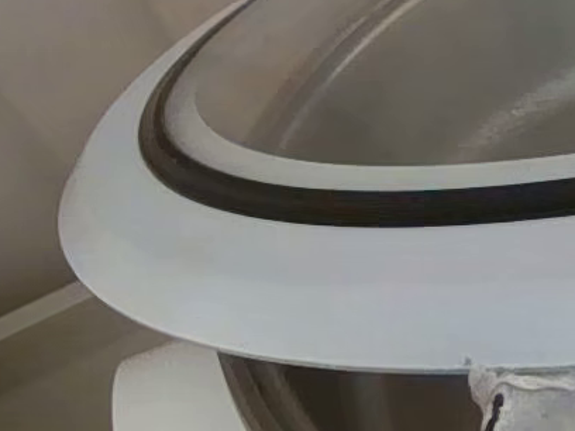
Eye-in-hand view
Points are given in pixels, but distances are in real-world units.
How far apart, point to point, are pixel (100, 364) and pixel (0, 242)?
6.9 centimetres
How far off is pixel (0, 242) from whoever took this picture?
45.8 centimetres
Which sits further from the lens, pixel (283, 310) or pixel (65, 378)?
pixel (65, 378)
